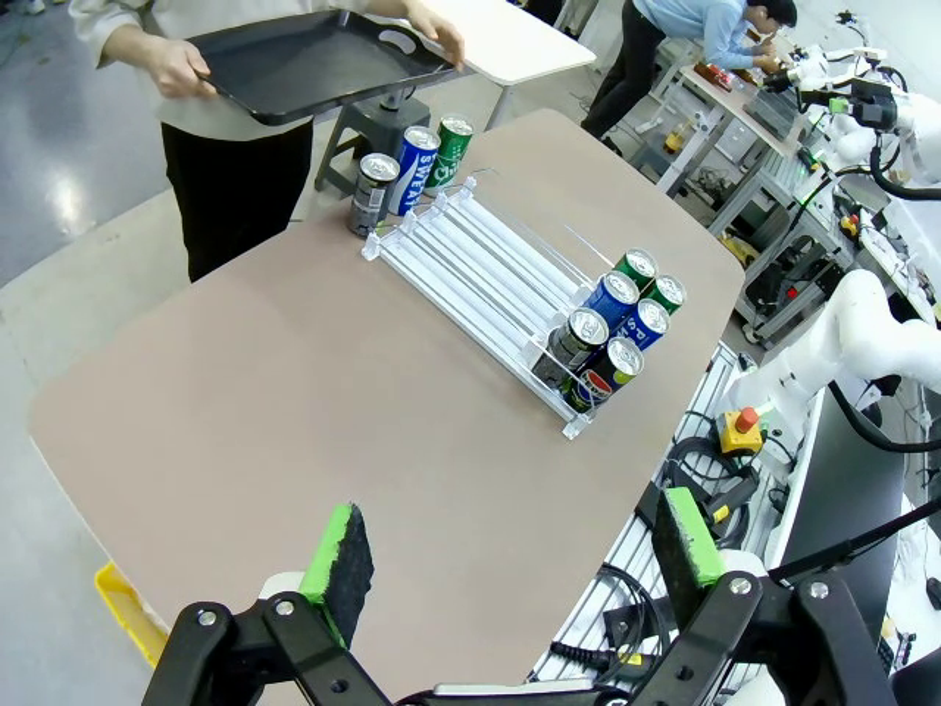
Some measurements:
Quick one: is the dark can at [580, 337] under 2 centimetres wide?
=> No
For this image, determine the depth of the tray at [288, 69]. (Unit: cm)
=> 64.3 centimetres
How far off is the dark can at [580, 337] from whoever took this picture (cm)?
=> 60.1 centimetres
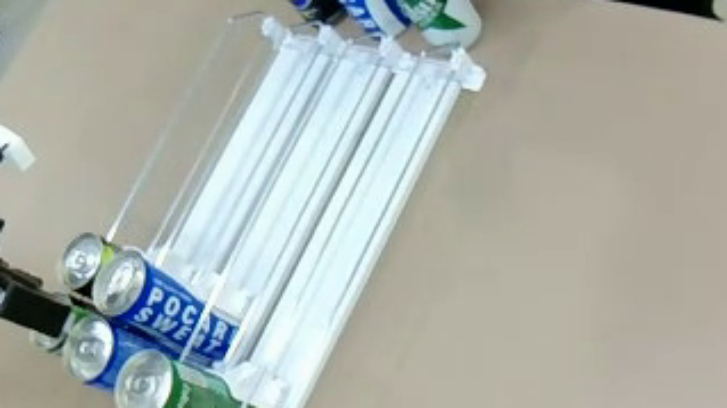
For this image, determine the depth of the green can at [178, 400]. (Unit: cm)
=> 55.3 centimetres
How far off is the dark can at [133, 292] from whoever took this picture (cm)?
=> 60.3 centimetres
